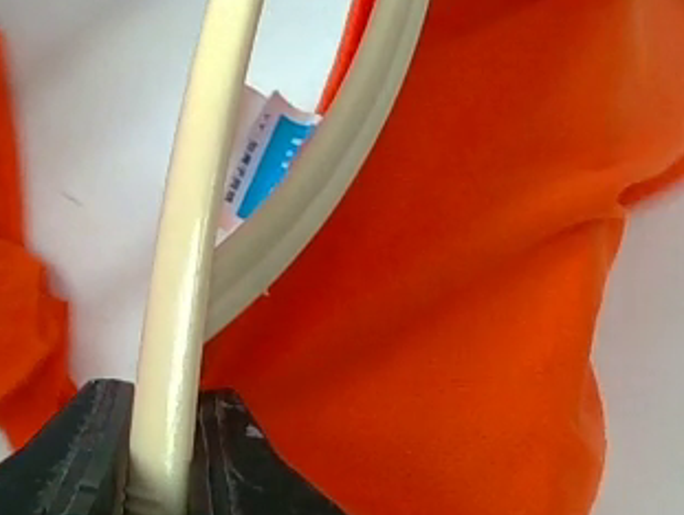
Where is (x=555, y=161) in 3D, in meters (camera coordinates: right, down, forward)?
(0.047, -0.021, 0.206)

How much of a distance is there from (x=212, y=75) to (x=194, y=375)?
0.136ft

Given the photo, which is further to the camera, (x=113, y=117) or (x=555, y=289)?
(x=113, y=117)

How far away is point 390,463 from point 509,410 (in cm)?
2.9

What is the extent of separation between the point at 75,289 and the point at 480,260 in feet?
1.390

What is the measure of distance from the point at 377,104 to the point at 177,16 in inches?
18.01

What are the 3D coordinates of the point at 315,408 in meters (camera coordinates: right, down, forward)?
(-0.006, 0.032, 0.183)

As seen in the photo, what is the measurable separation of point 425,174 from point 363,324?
0.116 ft

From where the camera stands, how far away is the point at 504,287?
0.658 feet

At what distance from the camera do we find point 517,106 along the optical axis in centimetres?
20.3

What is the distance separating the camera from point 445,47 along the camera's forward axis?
0.195m

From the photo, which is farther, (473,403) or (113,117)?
(113,117)

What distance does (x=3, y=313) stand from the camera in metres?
0.505

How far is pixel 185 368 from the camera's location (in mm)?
108

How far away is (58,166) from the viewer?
0.582m

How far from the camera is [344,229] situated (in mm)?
184

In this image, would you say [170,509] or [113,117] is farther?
[113,117]

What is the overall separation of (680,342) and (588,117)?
276 mm

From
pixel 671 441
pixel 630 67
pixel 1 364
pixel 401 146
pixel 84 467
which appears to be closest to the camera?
pixel 84 467

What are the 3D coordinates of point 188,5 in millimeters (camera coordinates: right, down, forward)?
(-102, -166, 566)

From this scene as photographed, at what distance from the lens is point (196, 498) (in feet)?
0.318

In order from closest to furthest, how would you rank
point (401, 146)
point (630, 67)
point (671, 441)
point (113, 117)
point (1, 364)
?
point (401, 146), point (630, 67), point (671, 441), point (1, 364), point (113, 117)

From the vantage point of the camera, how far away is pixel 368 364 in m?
0.188
